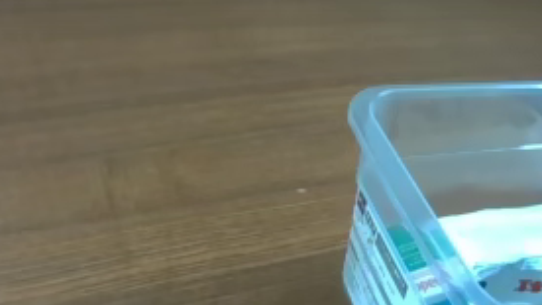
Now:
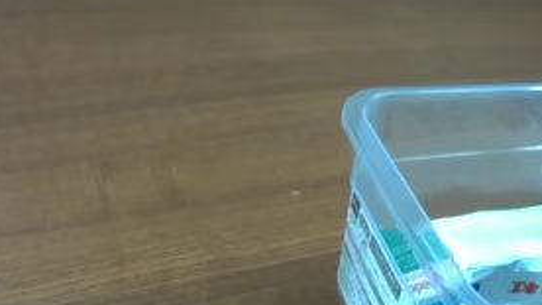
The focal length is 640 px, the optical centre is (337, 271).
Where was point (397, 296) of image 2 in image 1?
[403, 293]
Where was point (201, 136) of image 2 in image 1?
[206, 133]
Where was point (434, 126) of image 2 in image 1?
[441, 124]
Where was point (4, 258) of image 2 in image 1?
[11, 254]
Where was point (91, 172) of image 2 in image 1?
[97, 168]
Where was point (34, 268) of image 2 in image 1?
[40, 264]
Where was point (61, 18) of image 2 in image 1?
[67, 15]
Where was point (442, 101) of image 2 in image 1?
[449, 98]
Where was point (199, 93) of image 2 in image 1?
[205, 90]
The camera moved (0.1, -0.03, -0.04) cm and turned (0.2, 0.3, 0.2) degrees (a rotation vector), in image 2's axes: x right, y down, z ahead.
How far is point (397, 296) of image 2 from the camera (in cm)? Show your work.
Match in image 1: (403, 293)
Lens distortion: small
Corrected for the turn = (403, 293) rotated by (-0.2, -0.3, -0.2) degrees = (400, 295)
Parallax in x = 400 - 397 = 3 px, too small to triangulate
Estimated depth ≈ 23.4 cm
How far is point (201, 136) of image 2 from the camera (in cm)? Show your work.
Match in image 1: (206, 133)
Lens distortion: small
Corrected for the turn = (206, 133) rotated by (-0.2, -0.3, -0.2) degrees = (202, 136)
Parallax in x = 202 - 201 = 1 px, too small to triangulate
Estimated depth ≈ 38.8 cm
